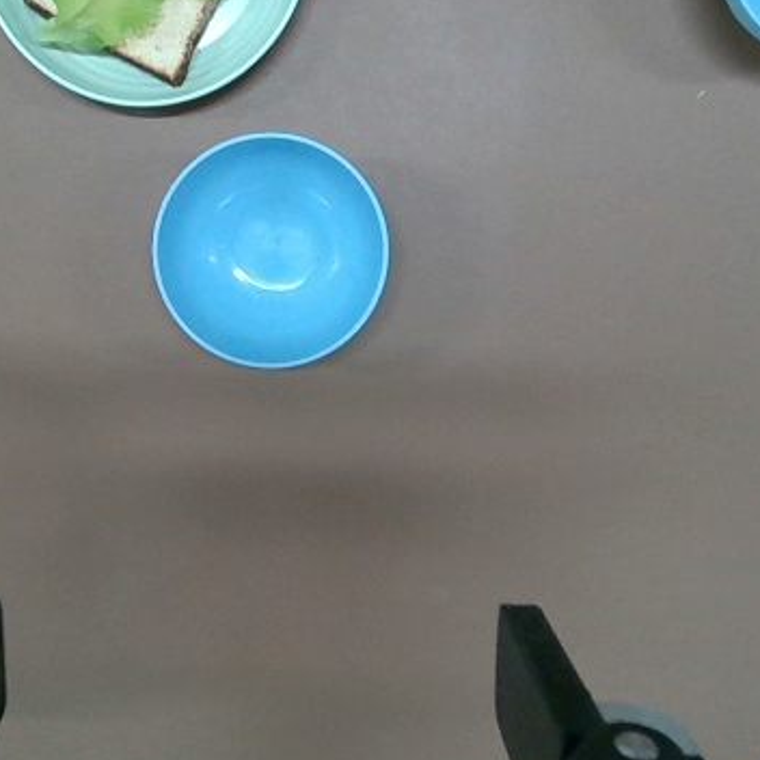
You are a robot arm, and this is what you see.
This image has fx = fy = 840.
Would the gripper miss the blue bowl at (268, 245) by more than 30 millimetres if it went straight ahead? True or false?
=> True.
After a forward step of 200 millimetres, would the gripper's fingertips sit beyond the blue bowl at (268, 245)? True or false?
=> False.
